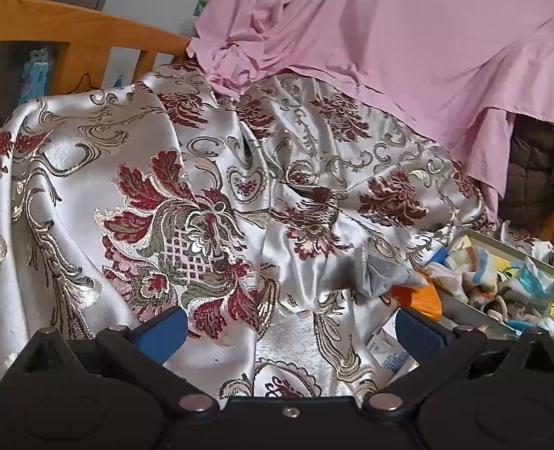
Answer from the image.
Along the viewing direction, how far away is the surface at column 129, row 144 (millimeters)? 254 millimeters
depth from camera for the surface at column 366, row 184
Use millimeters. 576 millimeters
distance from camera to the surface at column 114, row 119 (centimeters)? 31.5 centimeters
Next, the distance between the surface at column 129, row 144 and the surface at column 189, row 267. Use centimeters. 12.8 centimeters
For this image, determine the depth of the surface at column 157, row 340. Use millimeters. 104 millimeters
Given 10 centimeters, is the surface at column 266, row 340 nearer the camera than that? no
